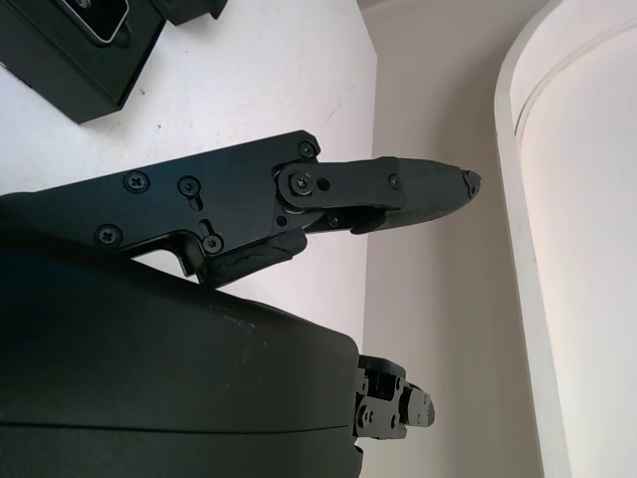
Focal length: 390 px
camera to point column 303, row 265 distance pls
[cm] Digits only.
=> 48.8
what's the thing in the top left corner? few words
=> black boxy object, partly cut off
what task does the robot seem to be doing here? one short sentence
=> No clear task is visible; the gripper is just held over a white surface with nothing in its fingers.
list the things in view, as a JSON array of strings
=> ["black robot gripper fingers", "black gripper body", "black boxy object", "white surface", "white curved-edged object"]
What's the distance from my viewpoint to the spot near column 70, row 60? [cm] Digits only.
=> 19.0
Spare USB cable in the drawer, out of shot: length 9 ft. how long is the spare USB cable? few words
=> 9 ft
